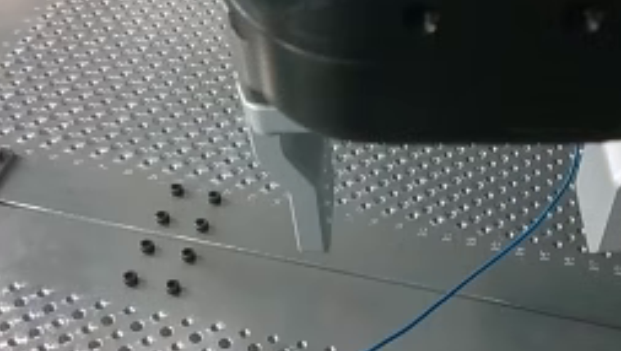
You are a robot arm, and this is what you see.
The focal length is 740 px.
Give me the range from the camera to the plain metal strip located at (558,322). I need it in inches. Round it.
roughly 21 in
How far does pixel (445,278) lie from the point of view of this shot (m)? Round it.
roughly 0.56 m
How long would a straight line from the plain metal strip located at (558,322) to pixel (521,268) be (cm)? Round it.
roughly 5 cm
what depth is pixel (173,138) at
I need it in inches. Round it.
roughly 26 in
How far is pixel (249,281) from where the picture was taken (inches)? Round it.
roughly 22 in
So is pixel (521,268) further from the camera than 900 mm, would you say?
no
